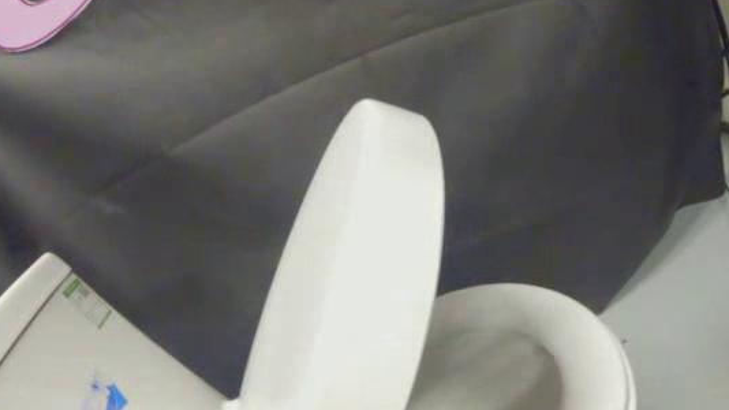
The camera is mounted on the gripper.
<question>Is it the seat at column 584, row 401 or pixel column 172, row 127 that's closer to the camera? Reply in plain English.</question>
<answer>I'd say the seat at column 584, row 401.</answer>
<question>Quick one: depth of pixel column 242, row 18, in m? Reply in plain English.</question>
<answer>It's roughly 0.606 m from the lens.</answer>
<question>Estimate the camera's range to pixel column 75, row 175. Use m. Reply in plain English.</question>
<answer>That's 0.658 m.</answer>
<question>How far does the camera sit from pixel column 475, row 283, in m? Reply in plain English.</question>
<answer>Maybe 0.811 m.</answer>
